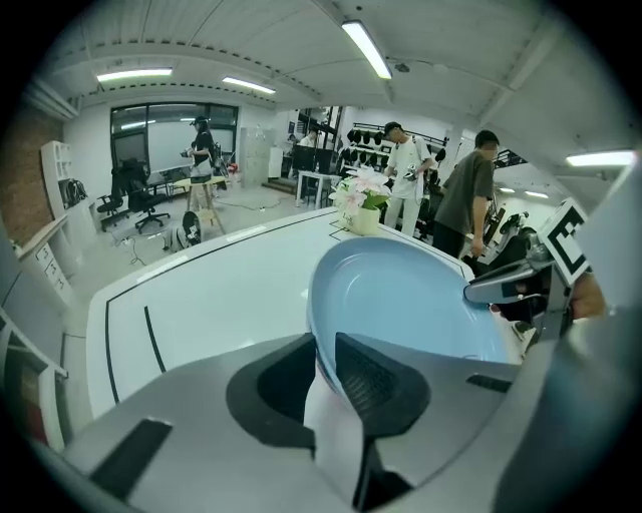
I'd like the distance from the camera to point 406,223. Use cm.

About 173.4 centimeters.

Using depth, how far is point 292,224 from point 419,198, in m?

About 1.731 meters.

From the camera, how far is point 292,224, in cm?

About 43.9 centimeters.

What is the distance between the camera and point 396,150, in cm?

About 149.4 centimeters.

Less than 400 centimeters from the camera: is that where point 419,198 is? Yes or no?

Yes.

